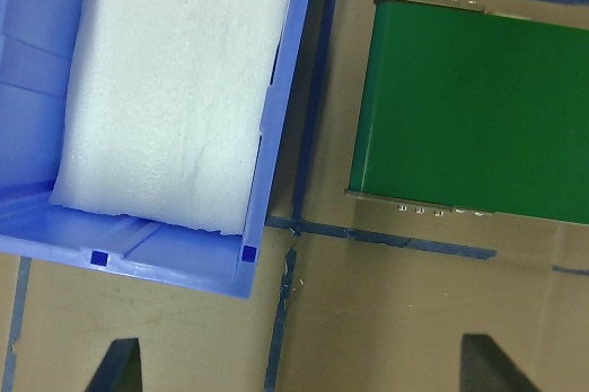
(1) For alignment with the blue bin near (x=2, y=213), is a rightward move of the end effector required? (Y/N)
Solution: N
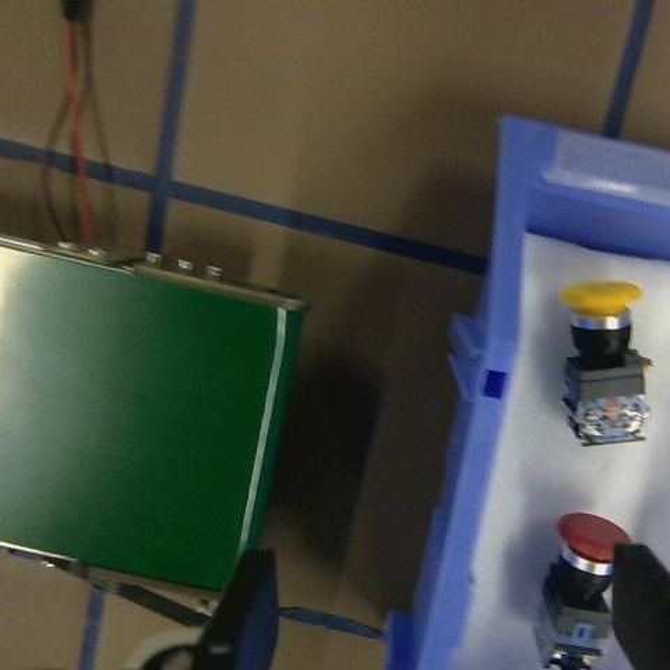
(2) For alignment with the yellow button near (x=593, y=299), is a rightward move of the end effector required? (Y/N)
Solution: Y
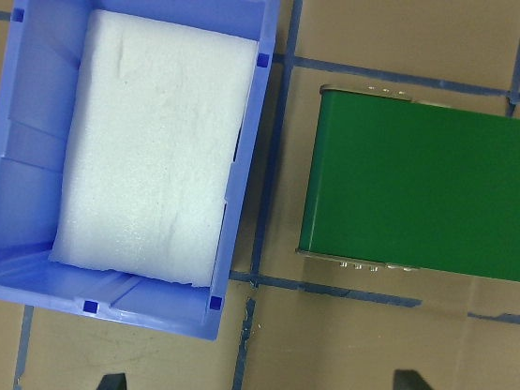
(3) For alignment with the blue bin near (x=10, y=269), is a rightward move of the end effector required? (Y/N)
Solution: N
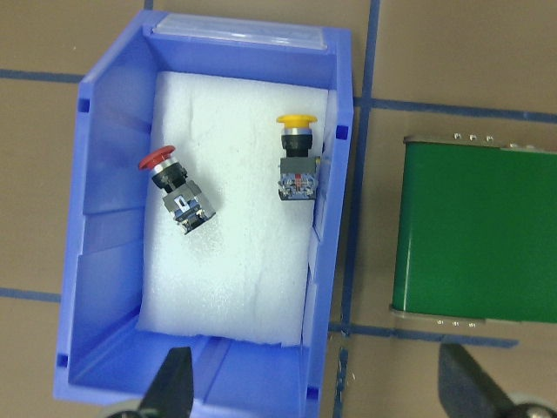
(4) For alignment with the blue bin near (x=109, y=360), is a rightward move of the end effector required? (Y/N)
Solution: N
